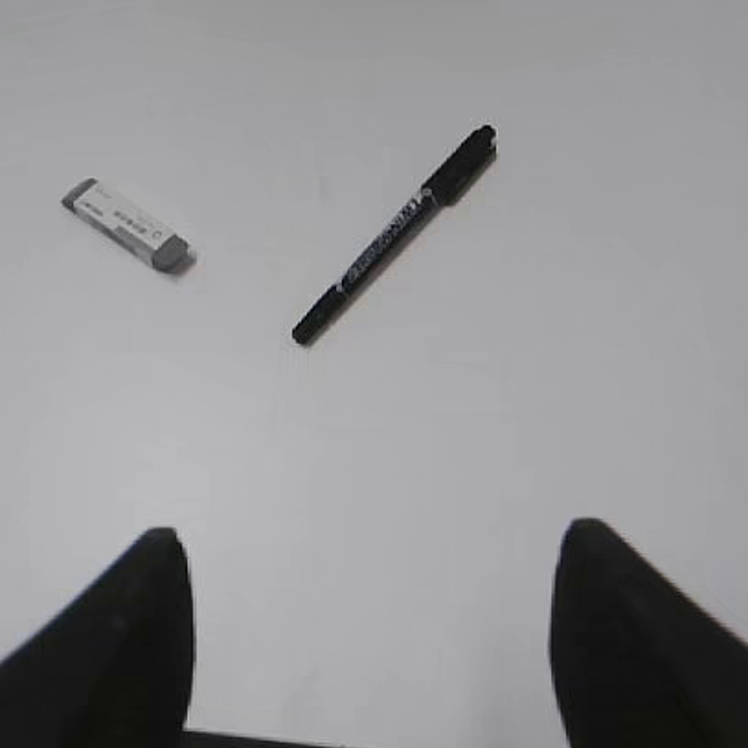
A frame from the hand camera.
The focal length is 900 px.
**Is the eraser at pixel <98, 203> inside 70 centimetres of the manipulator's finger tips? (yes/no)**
yes

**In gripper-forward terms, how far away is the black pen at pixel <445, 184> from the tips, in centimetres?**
The fingertips would draw even with the black pen at pixel <445, 184> after a forward move of 30.0 centimetres.

